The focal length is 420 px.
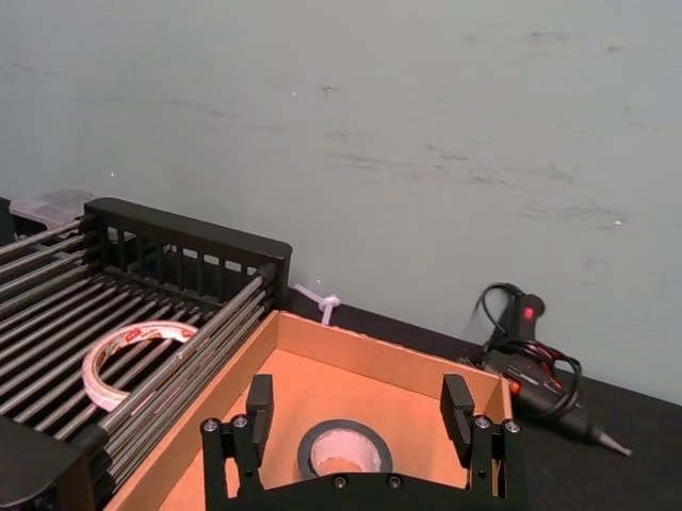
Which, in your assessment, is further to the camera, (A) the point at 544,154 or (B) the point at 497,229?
(B) the point at 497,229

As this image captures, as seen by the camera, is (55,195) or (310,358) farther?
(55,195)

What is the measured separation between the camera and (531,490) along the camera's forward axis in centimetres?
28.4

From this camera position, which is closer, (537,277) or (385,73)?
(385,73)

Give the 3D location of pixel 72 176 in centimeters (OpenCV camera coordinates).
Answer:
(-35.5, -11.3, 54.6)

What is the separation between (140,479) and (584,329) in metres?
0.388

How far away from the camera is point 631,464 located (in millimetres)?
315

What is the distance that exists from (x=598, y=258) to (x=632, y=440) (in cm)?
15.3

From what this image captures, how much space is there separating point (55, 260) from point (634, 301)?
54.2cm

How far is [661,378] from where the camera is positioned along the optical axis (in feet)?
1.298

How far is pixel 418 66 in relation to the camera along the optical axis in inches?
14.20

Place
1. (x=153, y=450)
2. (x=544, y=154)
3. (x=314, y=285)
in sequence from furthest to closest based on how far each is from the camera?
(x=314, y=285), (x=544, y=154), (x=153, y=450)

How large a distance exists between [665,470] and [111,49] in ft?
2.126

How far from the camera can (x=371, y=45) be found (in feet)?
1.202

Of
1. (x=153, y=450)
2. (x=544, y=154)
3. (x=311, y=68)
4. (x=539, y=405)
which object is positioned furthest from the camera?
(x=311, y=68)

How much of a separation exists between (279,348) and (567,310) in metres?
0.275

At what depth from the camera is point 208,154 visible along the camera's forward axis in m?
0.465

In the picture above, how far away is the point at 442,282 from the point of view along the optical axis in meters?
0.430

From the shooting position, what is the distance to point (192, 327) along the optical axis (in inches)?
13.76

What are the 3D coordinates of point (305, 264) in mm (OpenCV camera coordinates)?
(-43, 3, 477)

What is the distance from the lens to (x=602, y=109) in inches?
13.01

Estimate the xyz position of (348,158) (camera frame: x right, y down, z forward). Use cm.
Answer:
(0.5, -10.2, 41.2)

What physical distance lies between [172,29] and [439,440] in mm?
458
